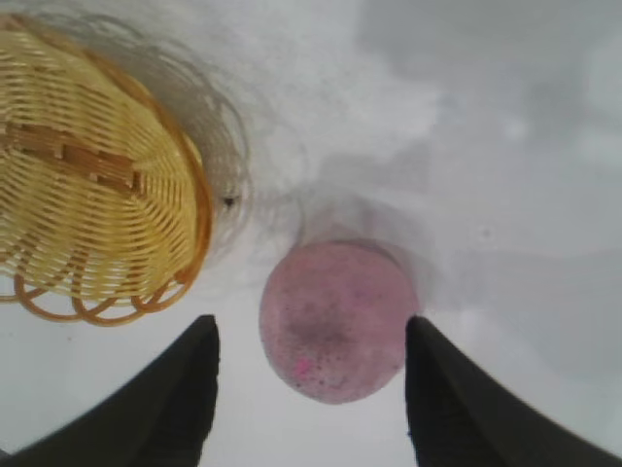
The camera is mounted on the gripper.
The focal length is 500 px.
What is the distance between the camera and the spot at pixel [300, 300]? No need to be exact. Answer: About 0.17 meters.
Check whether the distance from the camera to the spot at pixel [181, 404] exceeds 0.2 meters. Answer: no
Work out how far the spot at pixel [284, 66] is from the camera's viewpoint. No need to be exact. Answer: It's roughly 0.18 meters from the lens.
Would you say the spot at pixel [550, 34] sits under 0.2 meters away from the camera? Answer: yes
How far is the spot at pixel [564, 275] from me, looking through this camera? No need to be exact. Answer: Maybe 0.18 meters.
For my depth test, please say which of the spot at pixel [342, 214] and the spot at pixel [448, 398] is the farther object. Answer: The spot at pixel [342, 214] is the more distant one.
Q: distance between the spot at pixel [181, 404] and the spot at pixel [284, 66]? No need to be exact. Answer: That's roughly 0.13 meters.
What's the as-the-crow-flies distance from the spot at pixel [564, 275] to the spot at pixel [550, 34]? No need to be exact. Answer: I get 0.08 meters.
